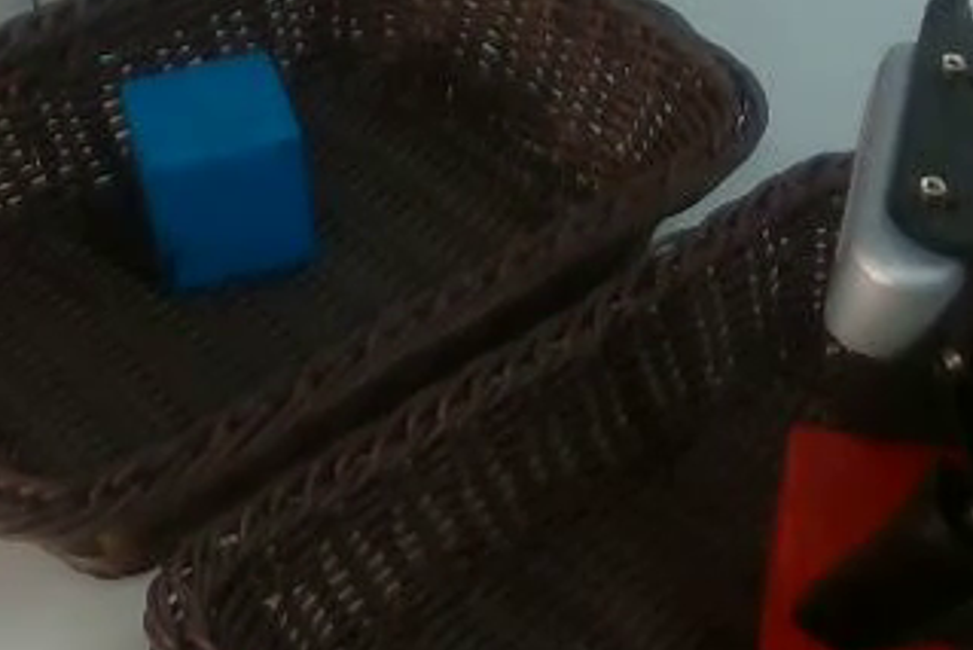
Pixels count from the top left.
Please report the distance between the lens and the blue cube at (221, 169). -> about 571mm
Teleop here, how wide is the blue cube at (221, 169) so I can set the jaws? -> about 51mm
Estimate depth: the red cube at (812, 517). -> about 491mm
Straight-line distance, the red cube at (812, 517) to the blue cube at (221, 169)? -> about 208mm
